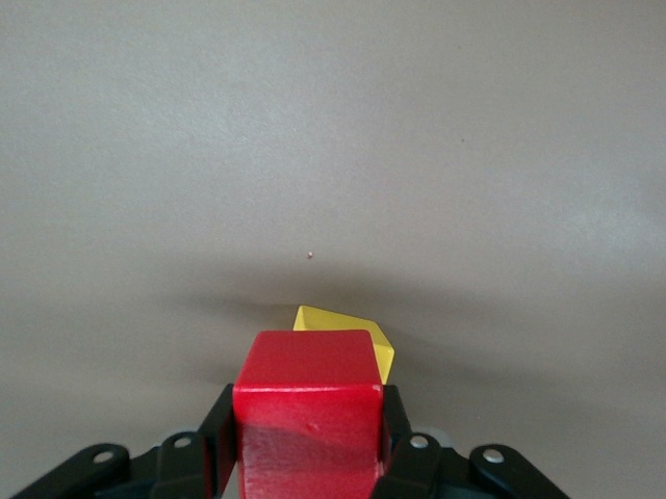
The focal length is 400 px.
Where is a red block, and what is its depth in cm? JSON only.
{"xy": [306, 416], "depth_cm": 13.2}
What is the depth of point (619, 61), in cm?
24.4
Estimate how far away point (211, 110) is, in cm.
22.4
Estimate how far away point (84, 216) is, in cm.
22.4
